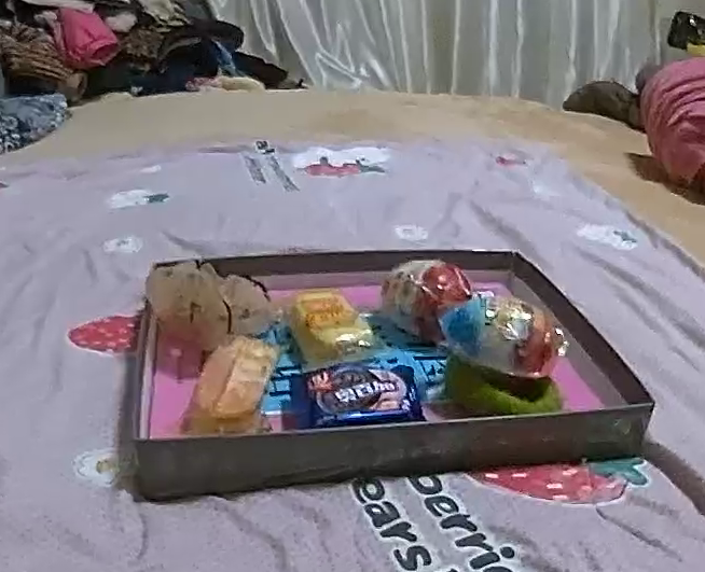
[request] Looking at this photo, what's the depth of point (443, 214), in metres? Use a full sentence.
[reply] From the lens, point (443, 214) is about 0.706 m away.
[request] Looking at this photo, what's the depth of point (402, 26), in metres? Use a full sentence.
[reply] From the lens, point (402, 26) is about 2.640 m away.
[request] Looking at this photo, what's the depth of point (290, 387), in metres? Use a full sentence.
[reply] From the lens, point (290, 387) is about 0.396 m away.
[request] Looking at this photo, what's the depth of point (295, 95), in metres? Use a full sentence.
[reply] From the lens, point (295, 95) is about 1.605 m away.
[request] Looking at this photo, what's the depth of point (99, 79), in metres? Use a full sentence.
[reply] From the lens, point (99, 79) is about 1.740 m away.
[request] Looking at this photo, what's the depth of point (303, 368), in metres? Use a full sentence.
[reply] From the lens, point (303, 368) is about 0.434 m away.
